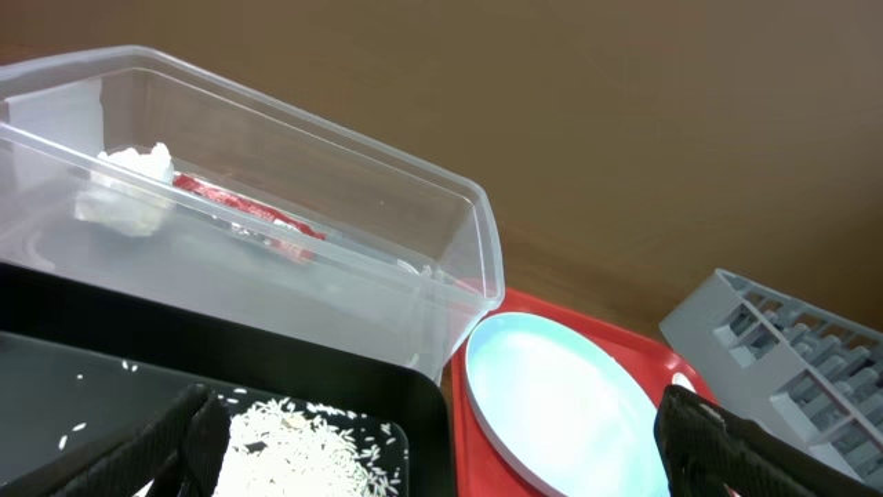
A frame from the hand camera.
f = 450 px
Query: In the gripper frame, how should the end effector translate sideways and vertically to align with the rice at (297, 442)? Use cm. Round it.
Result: Left 8 cm, then down 14 cm
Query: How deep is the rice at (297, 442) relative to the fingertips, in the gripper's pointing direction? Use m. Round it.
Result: Approximately 0.11 m
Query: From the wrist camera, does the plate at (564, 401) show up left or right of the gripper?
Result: Right
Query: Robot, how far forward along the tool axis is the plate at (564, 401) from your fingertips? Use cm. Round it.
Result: Approximately 21 cm
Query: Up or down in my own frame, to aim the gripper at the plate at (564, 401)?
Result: Down
